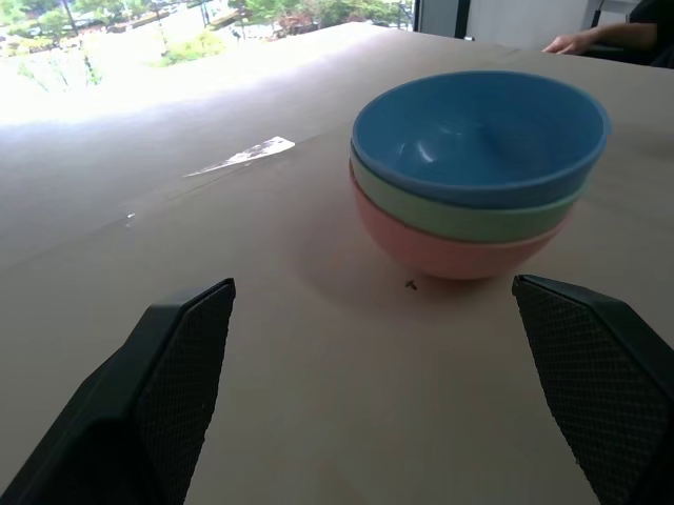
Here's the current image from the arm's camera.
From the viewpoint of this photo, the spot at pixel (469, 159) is twenty-eight centimetres away.
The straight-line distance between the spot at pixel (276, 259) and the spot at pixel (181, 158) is twenty-two centimetres.
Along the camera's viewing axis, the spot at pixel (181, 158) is forty-five centimetres out.
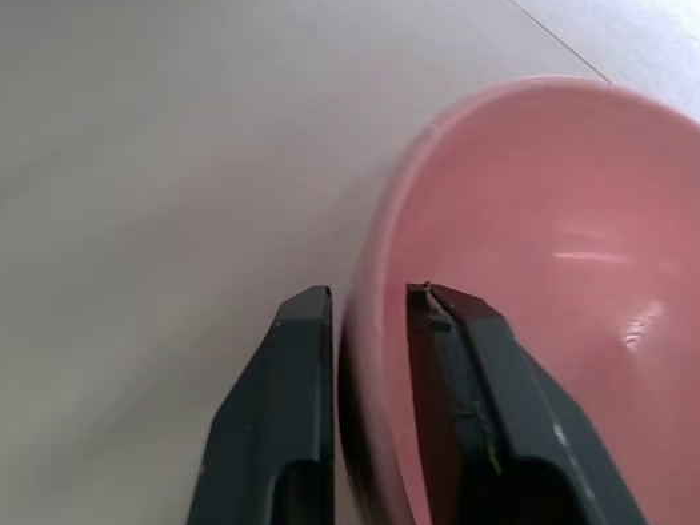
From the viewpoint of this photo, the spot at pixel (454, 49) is nineteen centimetres away.
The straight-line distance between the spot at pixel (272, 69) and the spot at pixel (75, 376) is ten centimetres.
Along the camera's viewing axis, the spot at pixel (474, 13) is twenty-one centimetres out.
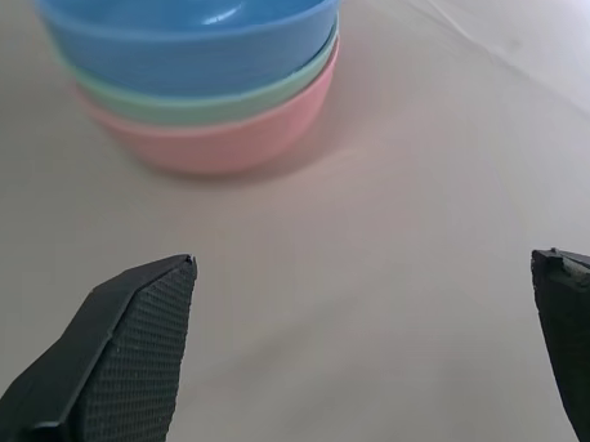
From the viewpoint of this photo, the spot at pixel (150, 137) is twenty-three centimetres away.
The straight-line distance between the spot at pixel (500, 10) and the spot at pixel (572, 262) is thirty-eight centimetres.
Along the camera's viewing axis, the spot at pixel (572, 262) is nine centimetres out.
